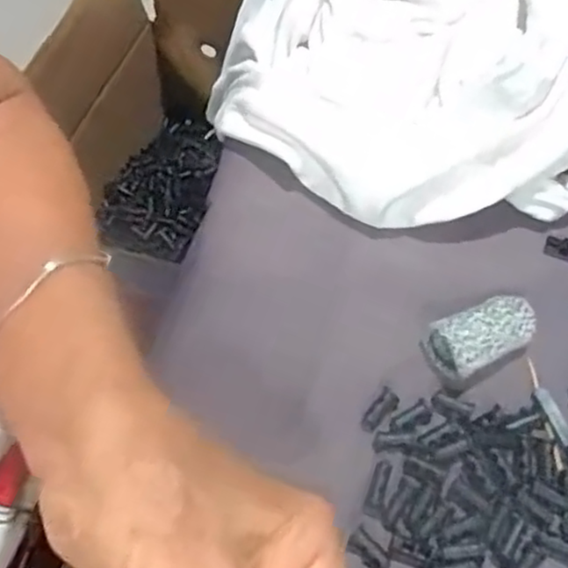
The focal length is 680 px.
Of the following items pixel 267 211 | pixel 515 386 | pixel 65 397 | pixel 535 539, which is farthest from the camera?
pixel 267 211

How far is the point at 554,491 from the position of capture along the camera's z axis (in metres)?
0.258

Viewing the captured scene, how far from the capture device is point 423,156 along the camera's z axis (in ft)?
0.976

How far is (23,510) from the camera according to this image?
0.306 meters

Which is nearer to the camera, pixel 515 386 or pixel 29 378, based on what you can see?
pixel 29 378

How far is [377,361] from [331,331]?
2.4cm

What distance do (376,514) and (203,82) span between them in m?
0.732

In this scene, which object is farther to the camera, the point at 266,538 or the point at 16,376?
the point at 16,376

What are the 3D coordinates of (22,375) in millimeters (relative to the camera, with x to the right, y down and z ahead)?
(-84, 28, 241)

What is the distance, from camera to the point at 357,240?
1.045 feet

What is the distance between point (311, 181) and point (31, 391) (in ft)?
0.495

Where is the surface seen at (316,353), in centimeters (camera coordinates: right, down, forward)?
(1.5, 2.8, 29.2)

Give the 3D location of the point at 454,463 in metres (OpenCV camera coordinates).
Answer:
(0.066, 0.068, 0.265)

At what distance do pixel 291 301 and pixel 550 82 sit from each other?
15.3cm

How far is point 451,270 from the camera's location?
30.8 cm

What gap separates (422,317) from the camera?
0.297 metres

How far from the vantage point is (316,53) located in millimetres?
338

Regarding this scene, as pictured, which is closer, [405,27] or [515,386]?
[515,386]

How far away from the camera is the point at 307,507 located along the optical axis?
0.218 m

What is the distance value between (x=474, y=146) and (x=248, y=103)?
0.379 ft

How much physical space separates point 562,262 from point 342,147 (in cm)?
11.6

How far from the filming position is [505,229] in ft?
1.027

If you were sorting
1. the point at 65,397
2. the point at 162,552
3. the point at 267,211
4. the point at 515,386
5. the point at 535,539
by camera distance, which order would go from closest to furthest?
the point at 162,552
the point at 65,397
the point at 535,539
the point at 515,386
the point at 267,211
